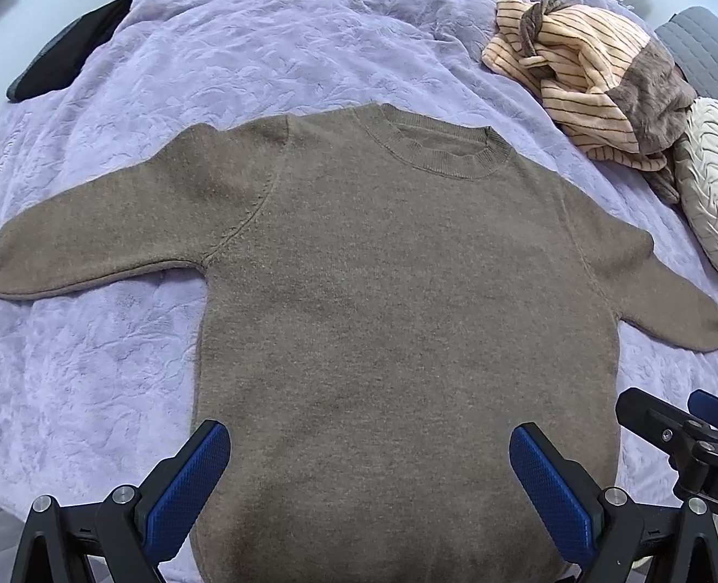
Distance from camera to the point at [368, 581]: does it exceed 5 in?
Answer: yes
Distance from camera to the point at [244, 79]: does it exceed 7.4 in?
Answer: yes
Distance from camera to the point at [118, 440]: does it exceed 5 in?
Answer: yes
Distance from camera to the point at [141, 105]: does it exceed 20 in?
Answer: no
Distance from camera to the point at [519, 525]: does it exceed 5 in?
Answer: yes
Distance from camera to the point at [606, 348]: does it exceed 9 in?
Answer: yes
